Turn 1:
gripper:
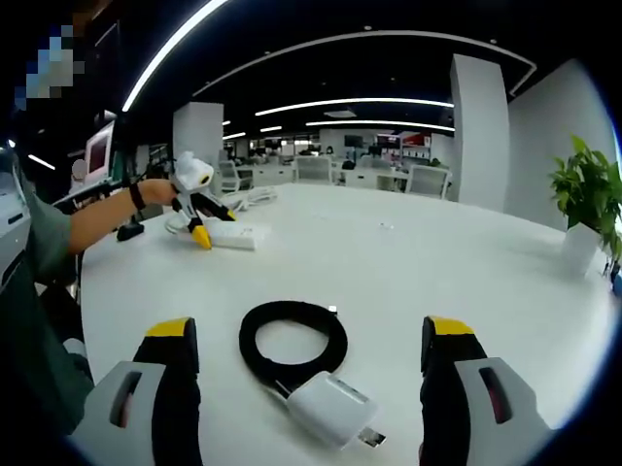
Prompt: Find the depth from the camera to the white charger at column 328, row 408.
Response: 85 mm

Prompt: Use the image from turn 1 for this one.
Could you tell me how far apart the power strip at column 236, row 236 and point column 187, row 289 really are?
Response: 170 mm

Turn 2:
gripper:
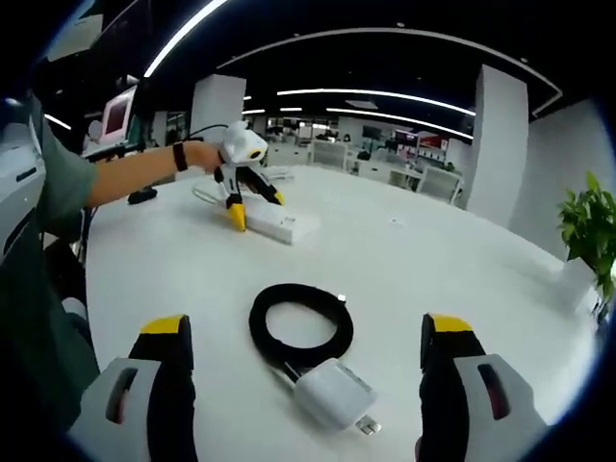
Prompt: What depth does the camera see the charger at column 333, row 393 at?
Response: 94 mm

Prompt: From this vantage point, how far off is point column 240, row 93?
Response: 4064 mm

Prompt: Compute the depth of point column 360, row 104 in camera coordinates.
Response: 4316 mm

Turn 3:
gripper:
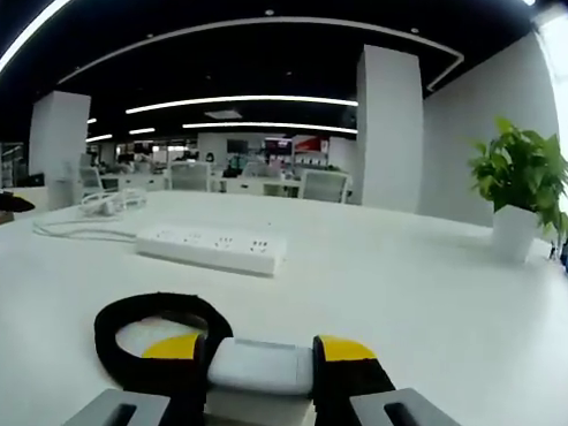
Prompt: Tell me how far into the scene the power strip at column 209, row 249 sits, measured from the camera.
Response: 286 mm

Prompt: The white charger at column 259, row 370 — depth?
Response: 81 mm

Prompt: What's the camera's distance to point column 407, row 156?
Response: 2783 mm

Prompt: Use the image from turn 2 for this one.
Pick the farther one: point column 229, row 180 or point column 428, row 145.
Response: point column 428, row 145

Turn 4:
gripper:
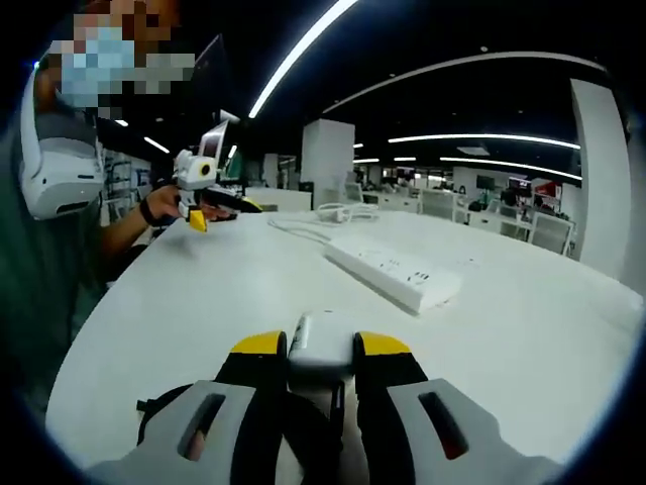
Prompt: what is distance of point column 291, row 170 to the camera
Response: 5730 mm

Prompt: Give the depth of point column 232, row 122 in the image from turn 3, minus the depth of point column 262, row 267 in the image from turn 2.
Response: 4779 mm

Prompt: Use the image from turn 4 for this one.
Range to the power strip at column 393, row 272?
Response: 238 mm

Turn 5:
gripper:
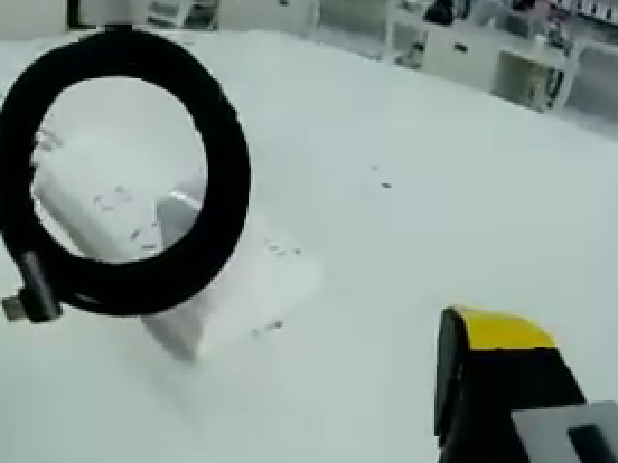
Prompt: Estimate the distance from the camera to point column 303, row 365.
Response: 236 mm

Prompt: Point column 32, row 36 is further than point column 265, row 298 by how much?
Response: 1637 mm

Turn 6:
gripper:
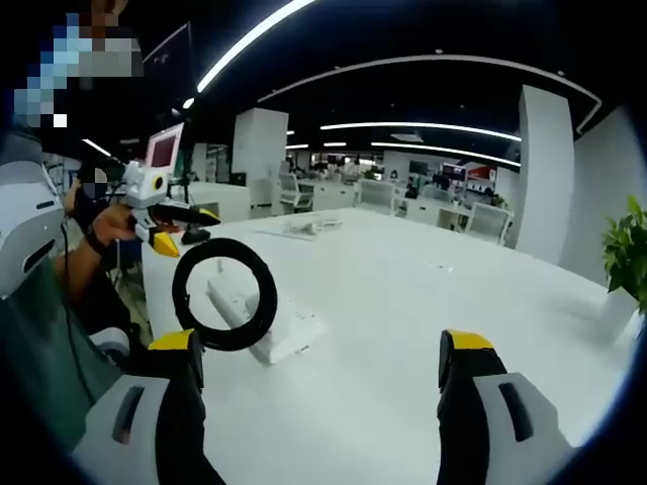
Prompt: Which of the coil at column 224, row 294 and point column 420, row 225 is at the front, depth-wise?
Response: the coil at column 224, row 294

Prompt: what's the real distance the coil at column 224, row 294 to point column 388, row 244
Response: 523 mm

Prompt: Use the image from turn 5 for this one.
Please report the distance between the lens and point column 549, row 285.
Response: 341 mm

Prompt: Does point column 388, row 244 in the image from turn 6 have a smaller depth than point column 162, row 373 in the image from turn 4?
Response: no

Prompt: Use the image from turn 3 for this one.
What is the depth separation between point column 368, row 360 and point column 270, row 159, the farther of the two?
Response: 5230 mm

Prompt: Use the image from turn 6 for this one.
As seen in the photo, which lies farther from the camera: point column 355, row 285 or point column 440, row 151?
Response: point column 440, row 151

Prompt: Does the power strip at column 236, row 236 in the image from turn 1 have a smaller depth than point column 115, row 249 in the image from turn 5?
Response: no

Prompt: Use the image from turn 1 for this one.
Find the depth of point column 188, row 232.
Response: 407 mm

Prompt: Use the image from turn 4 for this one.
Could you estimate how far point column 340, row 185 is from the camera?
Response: 4926 mm

